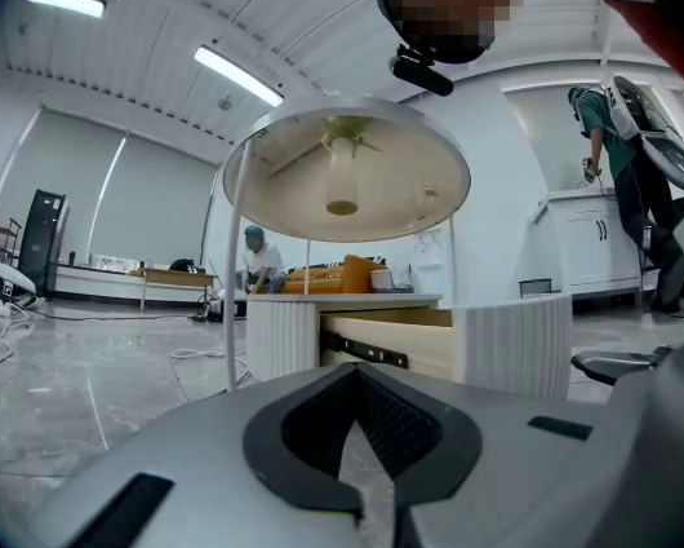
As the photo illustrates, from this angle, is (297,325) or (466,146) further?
(466,146)

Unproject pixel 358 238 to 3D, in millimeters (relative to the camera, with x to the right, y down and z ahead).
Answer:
(59, -132, 712)

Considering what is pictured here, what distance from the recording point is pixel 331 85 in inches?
77.83

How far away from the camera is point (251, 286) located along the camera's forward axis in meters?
2.157

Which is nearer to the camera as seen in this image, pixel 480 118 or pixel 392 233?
pixel 392 233

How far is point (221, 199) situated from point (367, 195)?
11.796 ft

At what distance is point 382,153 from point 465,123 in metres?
2.333

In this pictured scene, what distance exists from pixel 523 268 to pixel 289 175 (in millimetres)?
1926

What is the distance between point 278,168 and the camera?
32.9 centimetres

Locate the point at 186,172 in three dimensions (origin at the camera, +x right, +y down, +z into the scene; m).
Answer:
(-2.681, -1.694, 2.621)

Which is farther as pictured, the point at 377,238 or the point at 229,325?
the point at 377,238

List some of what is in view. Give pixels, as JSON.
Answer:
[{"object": "runners", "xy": [372, 349]}]

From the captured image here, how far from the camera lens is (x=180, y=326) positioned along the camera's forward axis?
3.263ft

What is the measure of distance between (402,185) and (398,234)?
11.01 inches

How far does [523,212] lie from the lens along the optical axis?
1.298 meters

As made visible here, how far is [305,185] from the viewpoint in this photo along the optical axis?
0.401 metres

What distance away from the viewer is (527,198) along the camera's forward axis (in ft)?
4.165

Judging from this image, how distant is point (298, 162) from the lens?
321mm
